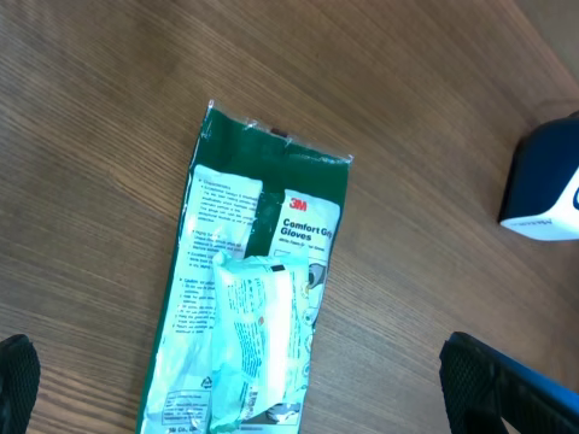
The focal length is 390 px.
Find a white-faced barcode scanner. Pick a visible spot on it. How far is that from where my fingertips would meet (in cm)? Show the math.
Where the fingertips would meet: pixel (237, 356), depth ≈ 9.5 cm
White-faced barcode scanner: pixel (567, 185), depth ≈ 35.5 cm
Forward = object depth - fingertip depth = 35.5 - 9.5 = 26.0 cm
Right of the fingertips ≈ 30.0 cm
Down from the fingertips ≈ -6.4 cm
Distance = sqrt(forward^2 + right^2 + down^2) = sqrt(26.0^2 + 30.0^2 + (-6.4)^2) = 40.2 cm
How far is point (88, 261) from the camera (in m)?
0.255
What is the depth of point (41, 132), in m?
0.241
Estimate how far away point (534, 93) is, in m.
0.434
